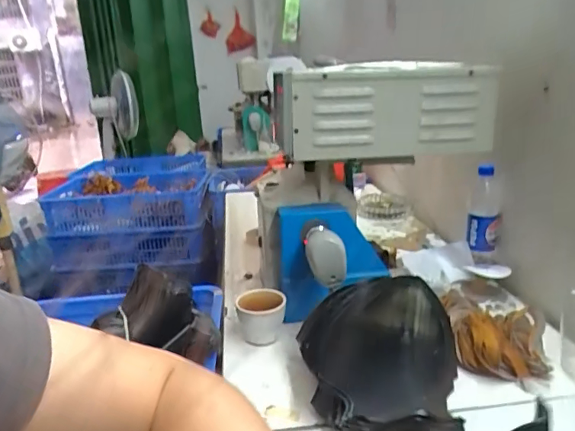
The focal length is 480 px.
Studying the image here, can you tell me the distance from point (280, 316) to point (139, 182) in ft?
4.221

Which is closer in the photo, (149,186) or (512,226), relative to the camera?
(512,226)

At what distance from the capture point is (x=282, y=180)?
0.910m

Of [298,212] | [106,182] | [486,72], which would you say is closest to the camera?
[486,72]

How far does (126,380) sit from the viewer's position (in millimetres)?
304

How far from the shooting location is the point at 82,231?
1.733 m

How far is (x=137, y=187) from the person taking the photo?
1.838 m

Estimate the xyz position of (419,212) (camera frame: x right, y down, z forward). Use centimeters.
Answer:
(36.6, -0.7, 132.6)

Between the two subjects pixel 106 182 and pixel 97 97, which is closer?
pixel 106 182

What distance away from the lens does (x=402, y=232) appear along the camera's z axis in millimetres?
1276

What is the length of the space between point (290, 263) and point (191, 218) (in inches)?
39.29

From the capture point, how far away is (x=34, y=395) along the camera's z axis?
0.252 m

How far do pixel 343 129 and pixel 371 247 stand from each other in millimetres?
227

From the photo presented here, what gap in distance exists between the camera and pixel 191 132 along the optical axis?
2.880 m

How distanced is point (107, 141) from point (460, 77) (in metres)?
2.272

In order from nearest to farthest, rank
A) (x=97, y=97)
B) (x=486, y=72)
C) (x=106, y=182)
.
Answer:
(x=486, y=72)
(x=106, y=182)
(x=97, y=97)

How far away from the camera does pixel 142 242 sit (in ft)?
5.613

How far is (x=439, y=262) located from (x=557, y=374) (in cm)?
32.3

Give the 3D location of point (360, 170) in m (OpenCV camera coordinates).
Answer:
(0.236, -0.145, 1.543)

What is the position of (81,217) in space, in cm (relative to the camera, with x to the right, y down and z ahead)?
(-74.6, 0.7, 172.2)

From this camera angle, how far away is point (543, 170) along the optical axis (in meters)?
0.770

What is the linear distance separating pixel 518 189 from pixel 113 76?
2.196m
